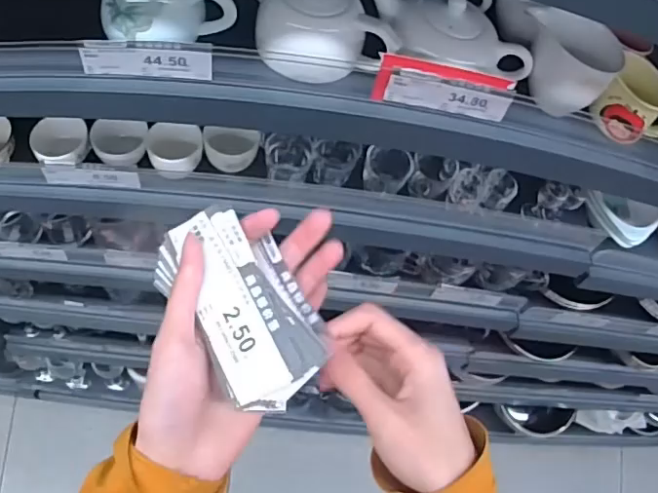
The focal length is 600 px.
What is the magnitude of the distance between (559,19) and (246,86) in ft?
0.875

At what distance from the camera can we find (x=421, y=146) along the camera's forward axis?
23.79 inches

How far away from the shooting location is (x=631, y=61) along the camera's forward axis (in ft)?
1.475

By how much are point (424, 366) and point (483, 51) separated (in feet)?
0.887

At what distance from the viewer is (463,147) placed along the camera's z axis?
60.7 cm

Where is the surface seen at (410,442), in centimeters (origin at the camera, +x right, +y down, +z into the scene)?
(4.6, 10.2, 30.8)

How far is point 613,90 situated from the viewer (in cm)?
46.5

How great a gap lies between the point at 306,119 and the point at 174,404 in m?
0.375

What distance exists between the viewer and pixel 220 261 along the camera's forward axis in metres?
0.316

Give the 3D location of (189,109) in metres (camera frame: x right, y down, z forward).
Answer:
(-0.132, -0.137, 0.568)

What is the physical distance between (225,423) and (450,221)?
39.1 centimetres

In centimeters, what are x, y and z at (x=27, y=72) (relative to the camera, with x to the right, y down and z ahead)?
(-23.1, -14.7, 42.1)

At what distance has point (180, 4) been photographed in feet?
1.332

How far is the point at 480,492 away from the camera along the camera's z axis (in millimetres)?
316

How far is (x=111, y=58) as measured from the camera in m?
0.417

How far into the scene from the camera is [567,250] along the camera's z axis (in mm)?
658
